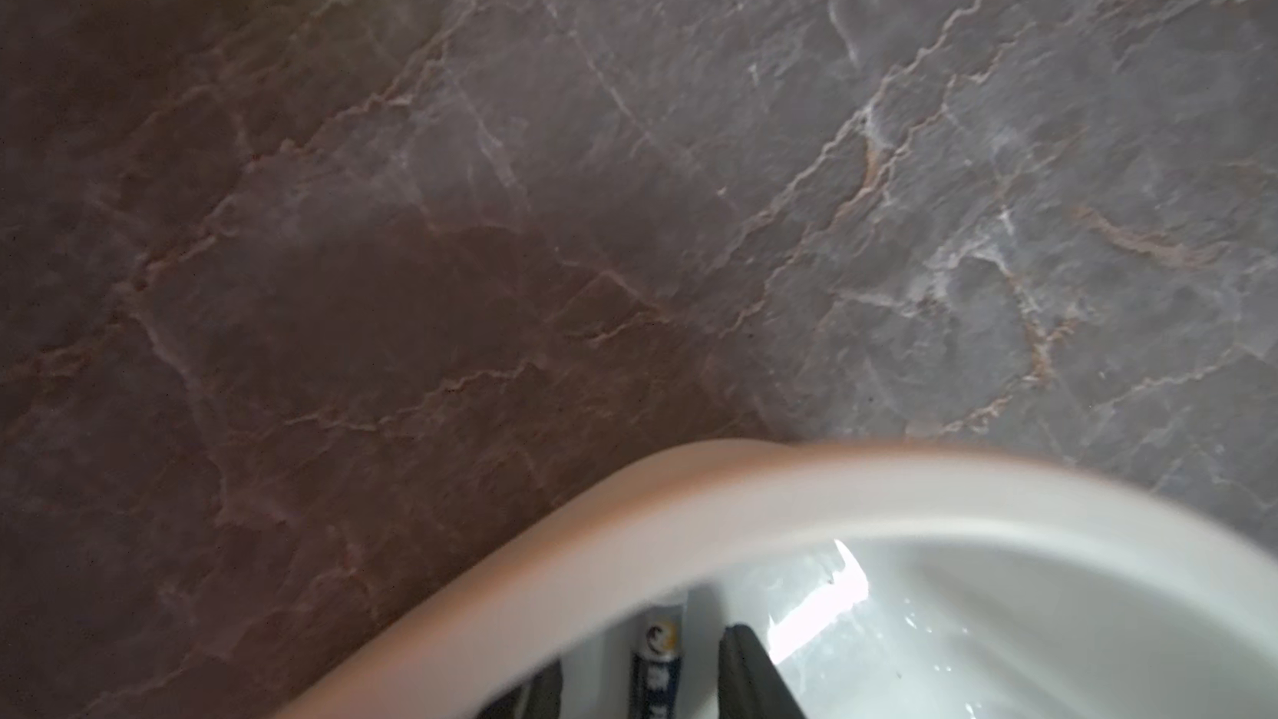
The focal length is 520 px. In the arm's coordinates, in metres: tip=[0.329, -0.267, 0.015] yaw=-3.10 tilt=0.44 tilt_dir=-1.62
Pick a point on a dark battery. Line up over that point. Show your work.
Dark battery: pixel (652, 700)
Going straight down, the gripper lands at: (639, 650)
Offset right in the image ≈ 0.003 m
Offset up in the image ≈ -0.009 m
Image right, in the arm's axes = (cos(yaw), sin(yaw)) = (cos(-3.10), sin(-3.10)) = (-0.999, -0.042)
Image up, in the arm's axes = (-sin(yaw), cos(yaw)) = (0.042, -0.999)
Move = offset right × image right + offset up × image up = 0.003 × (-0.999, -0.042) + (-0.009) × (0.042, -0.999) = (-0.003, 0.009) m
Goal = tip + move = (0.329, -0.267) + (-0.003, 0.009) = (0.326, -0.258) m
Distance to move = √((-0.003)² + 0.009²) = 0.009 m
Lined up already (within 0.02 m)? 0.009 < 0.02, so yes
